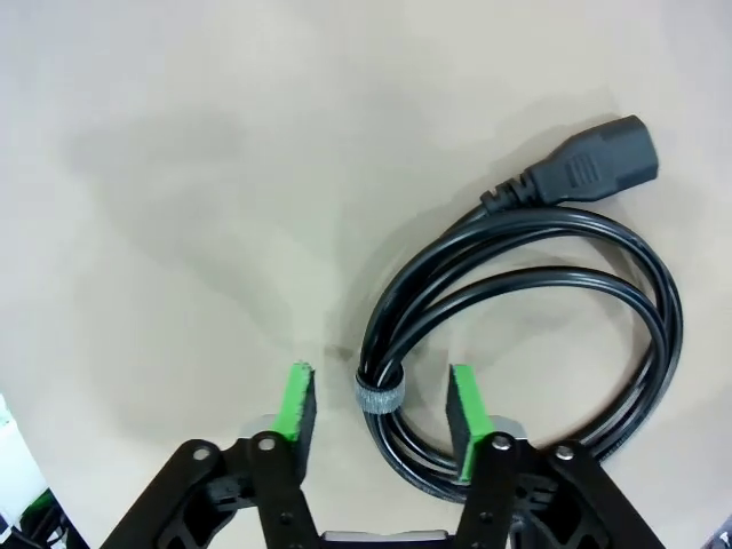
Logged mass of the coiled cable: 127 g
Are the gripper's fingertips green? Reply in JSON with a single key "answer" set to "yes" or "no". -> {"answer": "yes"}
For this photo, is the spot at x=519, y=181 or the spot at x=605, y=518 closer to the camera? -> The spot at x=605, y=518.
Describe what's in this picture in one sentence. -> A coiled black power cable held with a grey strap lies on a pale surface, with a black gripper with green-tipped fingers reaching in from the bottom edge.
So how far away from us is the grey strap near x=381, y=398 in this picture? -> The depth is 14.5 cm.
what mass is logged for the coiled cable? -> The logged mass of the coiled cable is 127 g.
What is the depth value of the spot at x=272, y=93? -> I'd estimate 12.9 cm.
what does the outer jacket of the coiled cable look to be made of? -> It looks like smooth black plastic or rubber.
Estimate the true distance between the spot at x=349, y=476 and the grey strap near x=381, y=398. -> About 7.9 cm, straight-line.
